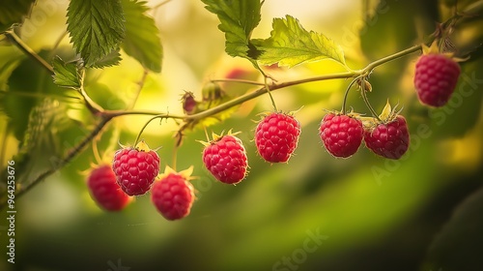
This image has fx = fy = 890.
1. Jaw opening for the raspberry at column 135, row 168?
approx. 17 mm
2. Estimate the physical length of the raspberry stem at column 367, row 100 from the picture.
approx. 17 mm
